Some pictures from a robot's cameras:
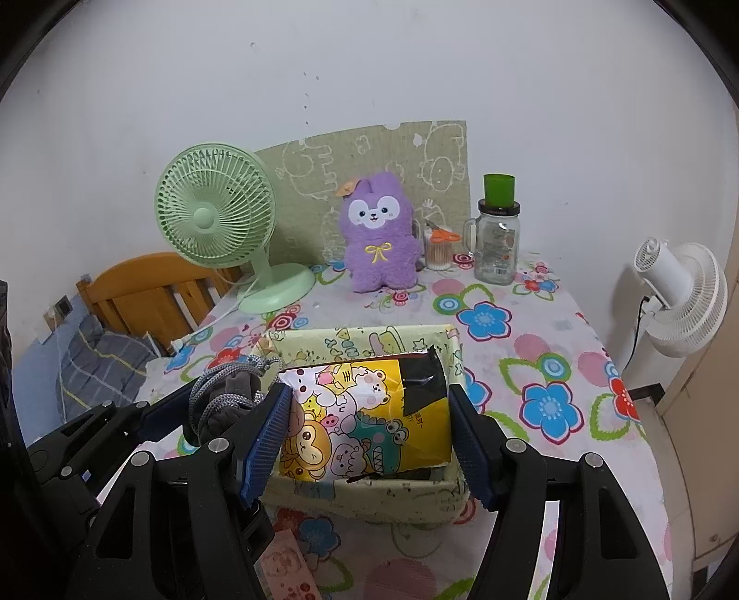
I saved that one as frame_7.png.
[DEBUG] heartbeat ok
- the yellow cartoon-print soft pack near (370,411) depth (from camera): 11 centimetres
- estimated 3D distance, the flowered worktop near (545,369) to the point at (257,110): 67 centimetres
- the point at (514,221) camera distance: 39 centimetres
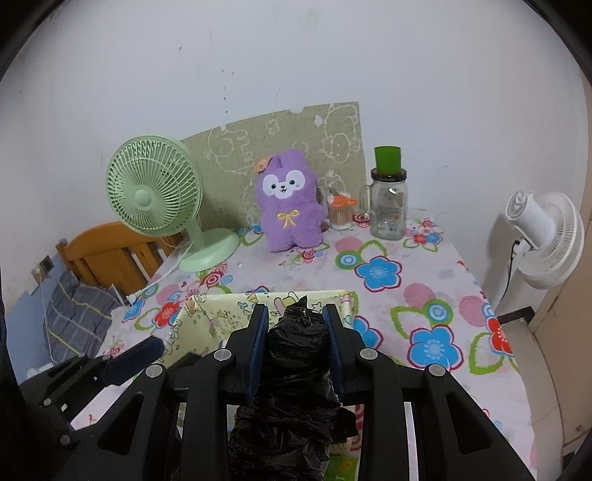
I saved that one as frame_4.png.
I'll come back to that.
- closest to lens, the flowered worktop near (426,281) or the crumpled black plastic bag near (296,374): the crumpled black plastic bag
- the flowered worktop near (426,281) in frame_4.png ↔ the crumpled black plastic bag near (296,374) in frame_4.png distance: 32 centimetres
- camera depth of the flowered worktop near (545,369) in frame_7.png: 30 centimetres
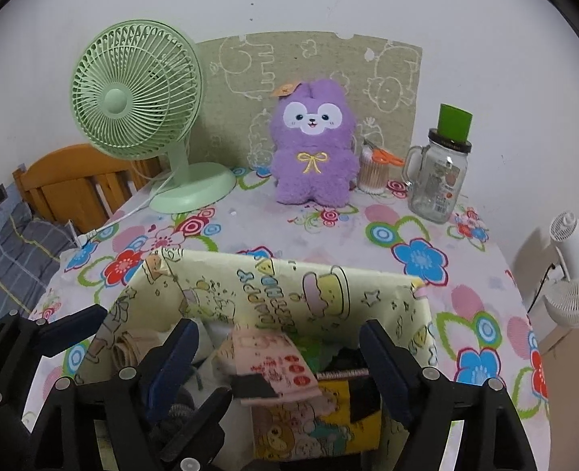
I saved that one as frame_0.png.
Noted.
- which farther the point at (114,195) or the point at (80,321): the point at (114,195)
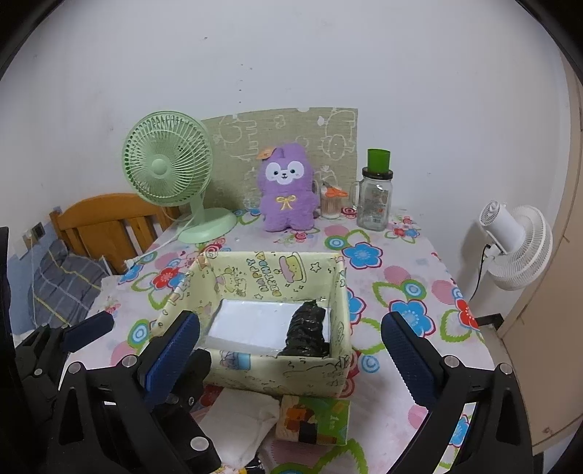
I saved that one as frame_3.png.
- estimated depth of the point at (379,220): 48 centimetres
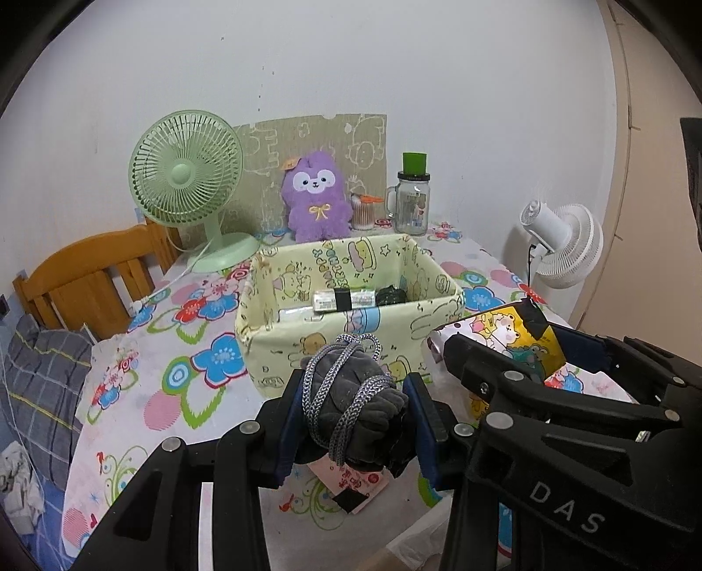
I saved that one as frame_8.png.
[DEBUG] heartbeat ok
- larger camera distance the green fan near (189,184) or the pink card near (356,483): the green fan
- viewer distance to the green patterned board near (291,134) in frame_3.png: 53 centimetres
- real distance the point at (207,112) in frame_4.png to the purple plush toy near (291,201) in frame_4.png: 31 centimetres
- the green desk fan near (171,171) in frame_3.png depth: 38 centimetres
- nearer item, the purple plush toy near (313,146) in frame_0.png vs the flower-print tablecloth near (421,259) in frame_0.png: the flower-print tablecloth
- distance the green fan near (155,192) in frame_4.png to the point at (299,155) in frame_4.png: 31 centimetres
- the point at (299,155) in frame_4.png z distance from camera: 48 centimetres
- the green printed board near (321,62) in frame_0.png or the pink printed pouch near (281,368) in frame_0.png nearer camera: the pink printed pouch
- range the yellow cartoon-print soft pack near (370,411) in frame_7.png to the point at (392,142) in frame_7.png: 51 centimetres
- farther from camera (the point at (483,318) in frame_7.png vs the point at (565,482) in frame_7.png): the point at (483,318) in frame_7.png
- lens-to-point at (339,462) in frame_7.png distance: 10 centimetres
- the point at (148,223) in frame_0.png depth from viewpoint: 37 centimetres
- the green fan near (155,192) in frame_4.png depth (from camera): 34 centimetres
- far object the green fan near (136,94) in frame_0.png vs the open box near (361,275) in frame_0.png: the green fan
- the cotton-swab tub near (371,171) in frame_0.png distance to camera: 40 centimetres
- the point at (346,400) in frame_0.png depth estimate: 11 centimetres
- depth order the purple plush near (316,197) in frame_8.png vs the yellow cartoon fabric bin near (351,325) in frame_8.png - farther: the purple plush
